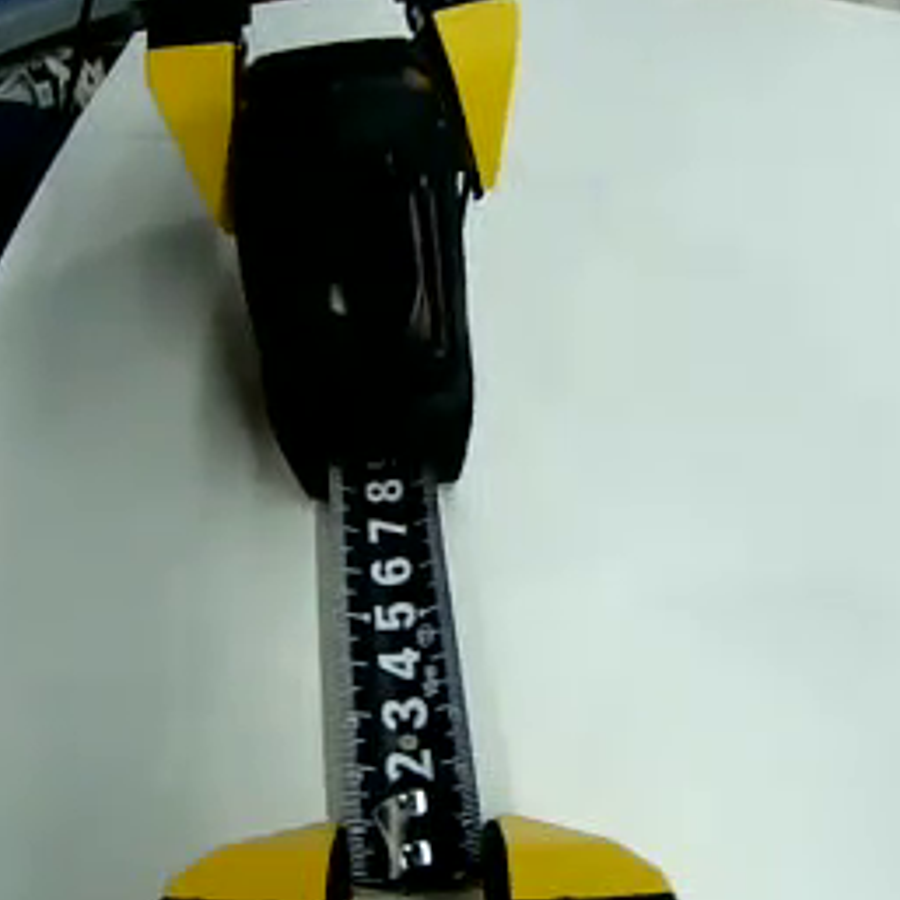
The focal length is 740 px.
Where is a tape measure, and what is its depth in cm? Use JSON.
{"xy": [404, 786], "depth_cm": 12.3}
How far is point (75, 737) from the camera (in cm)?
14.0
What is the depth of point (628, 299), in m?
0.21
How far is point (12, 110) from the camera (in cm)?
72.5
